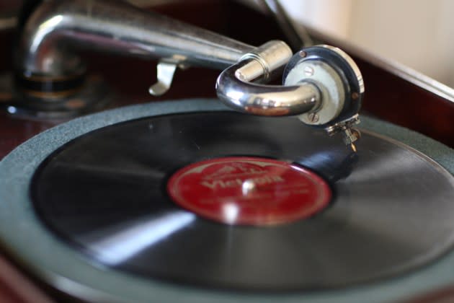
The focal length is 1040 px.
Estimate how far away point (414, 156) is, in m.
0.601
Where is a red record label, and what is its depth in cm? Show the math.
Location: (249, 191)
Edges: (167, 187), (330, 195)
Size in pixels = sqrt((330 - 167)^2 + (195 - 187)^2) = 163 px
True size: about 8.8 cm
Depth = focal length * true size / size in pixels = 1040 * 8.8 / 163 = 56.1 cm
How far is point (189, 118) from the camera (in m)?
0.656
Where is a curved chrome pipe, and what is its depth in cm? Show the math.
Location: (264, 95)
Edges: (216, 86), (318, 104)
Size in pixels = sqrt((318 - 216)^2 + (104 - 86)^2) = 104 px
True size: about 5.6 cm
Depth = focal length * true size / size in pixels = 1040 * 5.6 / 104 = 56.0 cm
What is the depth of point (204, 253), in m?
0.499
